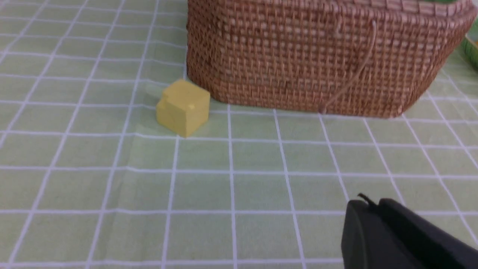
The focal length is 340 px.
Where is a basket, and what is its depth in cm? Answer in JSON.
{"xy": [317, 56], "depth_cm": 30.4}
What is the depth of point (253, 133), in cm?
32.4
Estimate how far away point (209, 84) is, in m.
0.343
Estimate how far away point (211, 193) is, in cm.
26.8
